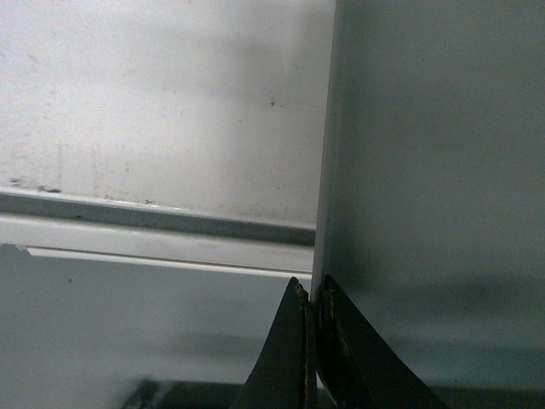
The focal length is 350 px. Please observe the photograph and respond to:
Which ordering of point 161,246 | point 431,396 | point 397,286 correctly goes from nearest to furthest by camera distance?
point 431,396 < point 397,286 < point 161,246

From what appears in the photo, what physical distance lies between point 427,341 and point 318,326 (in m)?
0.04

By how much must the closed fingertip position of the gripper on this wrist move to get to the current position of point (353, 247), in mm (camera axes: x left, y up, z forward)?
(-14, 12, 4)

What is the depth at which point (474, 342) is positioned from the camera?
111 mm

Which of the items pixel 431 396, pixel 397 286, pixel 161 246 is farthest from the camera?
pixel 161 246

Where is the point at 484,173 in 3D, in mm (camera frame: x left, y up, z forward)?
(-69, 13, 115)

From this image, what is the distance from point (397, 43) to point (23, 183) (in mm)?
147

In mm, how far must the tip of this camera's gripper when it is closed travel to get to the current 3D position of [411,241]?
35

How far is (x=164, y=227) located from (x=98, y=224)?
2.8 cm

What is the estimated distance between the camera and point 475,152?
0.377ft

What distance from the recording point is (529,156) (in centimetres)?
12.0

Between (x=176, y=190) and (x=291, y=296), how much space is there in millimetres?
81

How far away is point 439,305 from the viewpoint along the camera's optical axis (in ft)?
0.36

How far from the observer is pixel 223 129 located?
14.1 cm

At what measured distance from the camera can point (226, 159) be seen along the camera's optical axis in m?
0.14

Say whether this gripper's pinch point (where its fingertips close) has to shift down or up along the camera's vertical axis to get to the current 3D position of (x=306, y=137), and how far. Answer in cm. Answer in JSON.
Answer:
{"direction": "up", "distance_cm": 4.8}

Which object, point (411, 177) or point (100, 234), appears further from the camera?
point (100, 234)

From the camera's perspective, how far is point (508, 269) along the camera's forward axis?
0.11 m

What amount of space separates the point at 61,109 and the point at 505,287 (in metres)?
0.18

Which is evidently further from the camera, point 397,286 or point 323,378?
point 397,286

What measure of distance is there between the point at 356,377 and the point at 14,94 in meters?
0.15

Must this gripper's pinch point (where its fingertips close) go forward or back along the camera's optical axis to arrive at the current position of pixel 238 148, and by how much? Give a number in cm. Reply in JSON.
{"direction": "forward", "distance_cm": 4.3}

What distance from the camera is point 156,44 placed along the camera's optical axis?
0.14m

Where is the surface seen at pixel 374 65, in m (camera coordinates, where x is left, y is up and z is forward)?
(-0.029, 0.046, 0.107)

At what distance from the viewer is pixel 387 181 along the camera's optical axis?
10.6cm

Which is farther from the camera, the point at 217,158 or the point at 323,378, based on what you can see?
the point at 217,158

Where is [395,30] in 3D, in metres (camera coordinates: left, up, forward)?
(-0.037, 0.059, 0.110)
